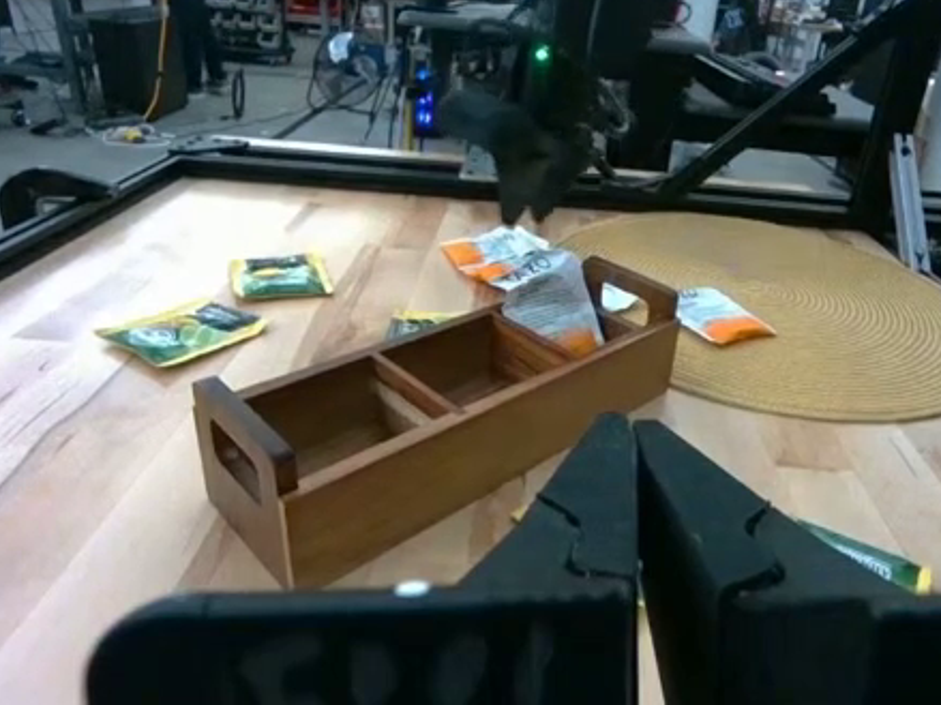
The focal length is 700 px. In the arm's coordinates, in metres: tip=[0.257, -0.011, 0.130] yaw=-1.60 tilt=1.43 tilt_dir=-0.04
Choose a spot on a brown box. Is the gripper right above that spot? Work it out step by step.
Brown box: pixel (444, 416)
Spot straight below the gripper: below the image
Offset right in the image ≈ -0.057 m
Offset up in the image ≈ 0.154 m
Image right, in the arm's axes = (cos(yaw), sin(yaw)) = (cos(-1.60), sin(-1.60)) = (-0.029, -1.000)
Image up, in the arm's axes = (-sin(yaw), cos(yaw)) = (1.000, -0.029)
Move = offset right · image right + offset up · image up = -0.057 · (-0.029, -1.000) + 0.154 · (1.000, -0.029) = (0.156, 0.053) m
New position = tip + move = (0.257, -0.011) + (0.156, 0.053) = (0.413, 0.042) m
Length of the move = √(0.156² + 0.053²) = 0.165 m
Lined up (within 0.02 m)? 0.165 ≥ 0.02, so no
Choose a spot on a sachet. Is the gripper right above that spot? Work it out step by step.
Sachet: pixel (560, 298)
Spot straight below the gripper: below the image
Offset right in the image ≈ -0.010 m
Offset up in the image ≈ 0.264 m
Image right, in the arm's axes = (cos(yaw), sin(yaw)) = (cos(-1.60), sin(-1.60)) = (-0.029, -1.000)
Image up, in the arm's axes = (-sin(yaw), cos(yaw)) = (1.000, -0.029)
Move = offset right · image right + offset up · image up = -0.010 · (-0.029, -1.000) + 0.264 · (1.000, -0.029) = (0.264, 0.002) m
New position = tip + move = (0.257, -0.011) + (0.264, 0.002) = (0.521, -0.009) m
Length of the move = √(0.264² + 0.002²) = 0.264 m
Lined up (within 0.02 m)? 0.264 ≥ 0.02, so no
